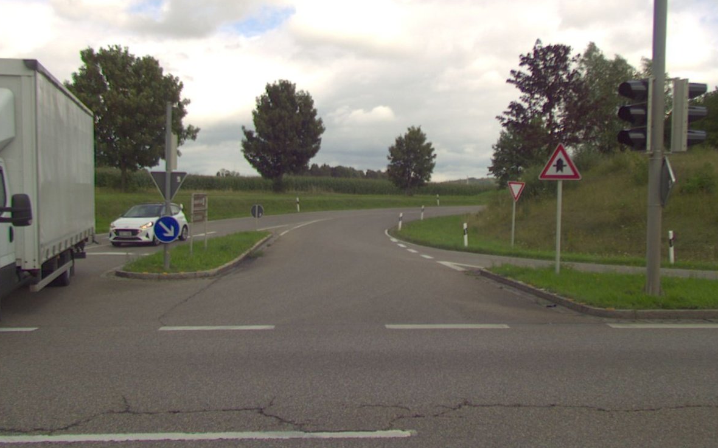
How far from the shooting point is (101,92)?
4165 centimetres

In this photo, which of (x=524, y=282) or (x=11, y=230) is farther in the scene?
(x=524, y=282)

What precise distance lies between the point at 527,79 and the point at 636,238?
13993mm

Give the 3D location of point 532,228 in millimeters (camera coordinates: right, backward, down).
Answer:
(7881, -28166, 198)

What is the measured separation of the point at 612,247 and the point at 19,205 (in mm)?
21482

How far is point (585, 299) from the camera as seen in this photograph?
9528mm

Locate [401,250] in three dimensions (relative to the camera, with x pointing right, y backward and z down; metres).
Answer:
(1.61, -23.38, 0.97)

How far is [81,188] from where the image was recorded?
12.1 meters

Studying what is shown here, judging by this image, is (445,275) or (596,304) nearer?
(596,304)

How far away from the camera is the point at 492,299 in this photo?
10.6m

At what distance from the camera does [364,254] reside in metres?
20.5

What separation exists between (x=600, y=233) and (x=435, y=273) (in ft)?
43.0

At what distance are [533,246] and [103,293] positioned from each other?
19.6 meters

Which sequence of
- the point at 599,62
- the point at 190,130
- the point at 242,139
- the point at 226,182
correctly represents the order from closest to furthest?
the point at 599,62 → the point at 190,130 → the point at 242,139 → the point at 226,182

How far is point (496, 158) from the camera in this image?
78141 mm

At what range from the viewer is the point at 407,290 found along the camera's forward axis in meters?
11.6

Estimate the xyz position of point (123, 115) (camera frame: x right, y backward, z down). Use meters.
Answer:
(-16.38, -41.21, -7.32)

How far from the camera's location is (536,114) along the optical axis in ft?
116

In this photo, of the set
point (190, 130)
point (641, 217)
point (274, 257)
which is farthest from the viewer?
point (190, 130)

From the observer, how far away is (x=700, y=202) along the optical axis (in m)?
24.1

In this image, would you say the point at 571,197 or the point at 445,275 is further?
the point at 571,197

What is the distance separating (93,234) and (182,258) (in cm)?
249

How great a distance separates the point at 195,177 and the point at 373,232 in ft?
129
